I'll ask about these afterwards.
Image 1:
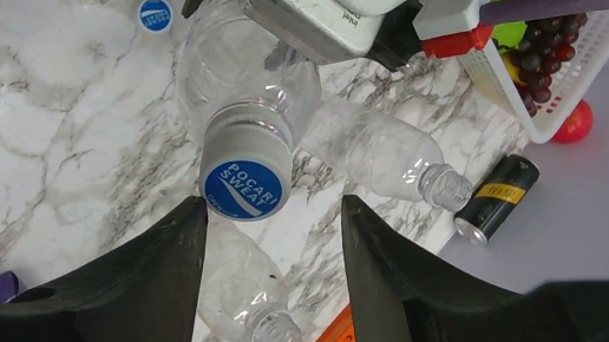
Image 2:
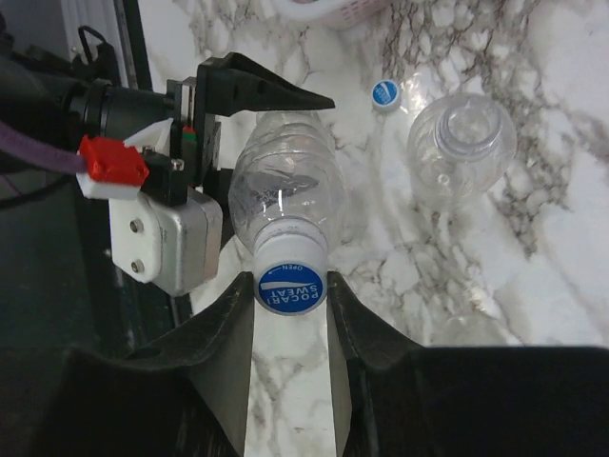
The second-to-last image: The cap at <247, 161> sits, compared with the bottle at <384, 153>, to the left in the photo.
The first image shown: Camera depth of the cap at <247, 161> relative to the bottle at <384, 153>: closer.
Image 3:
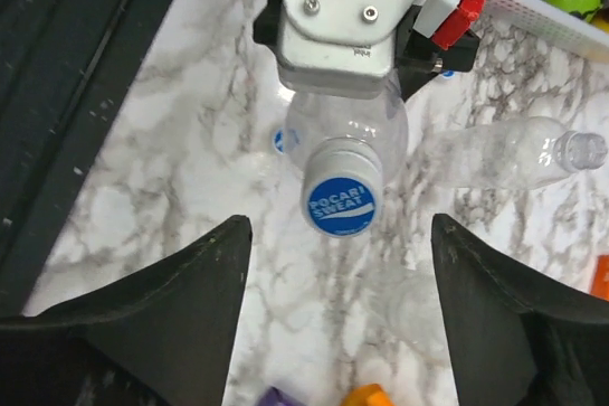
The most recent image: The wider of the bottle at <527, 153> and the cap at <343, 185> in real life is the bottle.
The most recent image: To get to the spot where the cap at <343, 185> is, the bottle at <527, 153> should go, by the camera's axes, 14 centimeters left, 2 centimeters down and 20 centimeters back.
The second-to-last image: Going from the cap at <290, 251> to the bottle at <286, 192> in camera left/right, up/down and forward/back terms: 0 centimeters left, 2 centimeters up and 3 centimeters forward.
